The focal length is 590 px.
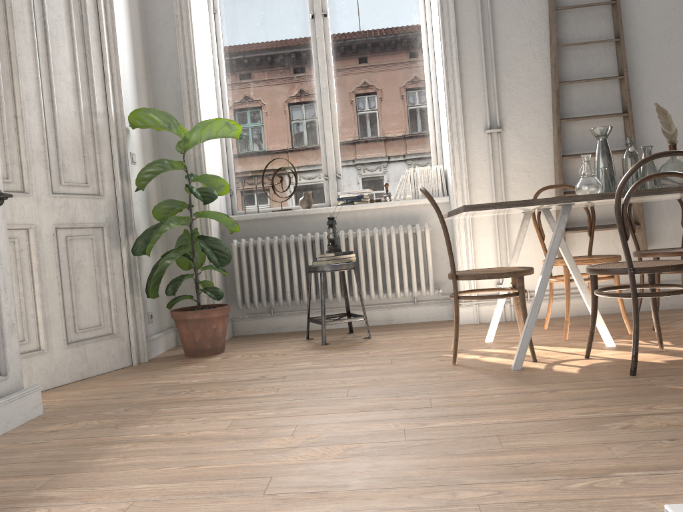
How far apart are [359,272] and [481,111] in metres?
1.46

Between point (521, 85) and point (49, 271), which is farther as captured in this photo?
point (521, 85)

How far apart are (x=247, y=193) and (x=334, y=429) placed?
10.2 ft

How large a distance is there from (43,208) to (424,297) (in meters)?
2.69

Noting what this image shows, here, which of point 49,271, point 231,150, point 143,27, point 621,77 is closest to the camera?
point 49,271

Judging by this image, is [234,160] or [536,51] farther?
[234,160]

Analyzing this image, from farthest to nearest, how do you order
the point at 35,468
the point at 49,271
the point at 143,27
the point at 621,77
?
the point at 143,27 > the point at 621,77 > the point at 49,271 > the point at 35,468

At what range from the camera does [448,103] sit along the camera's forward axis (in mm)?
4212

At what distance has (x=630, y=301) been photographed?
416 cm

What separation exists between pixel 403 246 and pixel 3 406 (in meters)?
2.77

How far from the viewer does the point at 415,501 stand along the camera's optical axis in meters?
1.48

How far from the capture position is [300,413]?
7.73 ft

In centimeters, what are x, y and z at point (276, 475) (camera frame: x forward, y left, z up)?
(173, 19, -63)

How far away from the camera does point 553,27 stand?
159 inches

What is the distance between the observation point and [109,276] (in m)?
3.63

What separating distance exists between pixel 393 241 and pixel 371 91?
130cm

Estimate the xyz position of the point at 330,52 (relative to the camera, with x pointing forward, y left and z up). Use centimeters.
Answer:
(476, 9, 168)

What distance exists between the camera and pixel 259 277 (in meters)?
4.48

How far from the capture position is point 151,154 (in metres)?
4.31

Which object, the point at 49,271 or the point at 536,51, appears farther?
the point at 536,51

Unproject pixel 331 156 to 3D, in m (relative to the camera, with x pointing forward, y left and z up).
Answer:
(4.77, 0.08, 0.85)

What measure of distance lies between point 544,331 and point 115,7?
3.48 m

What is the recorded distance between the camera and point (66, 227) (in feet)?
11.1
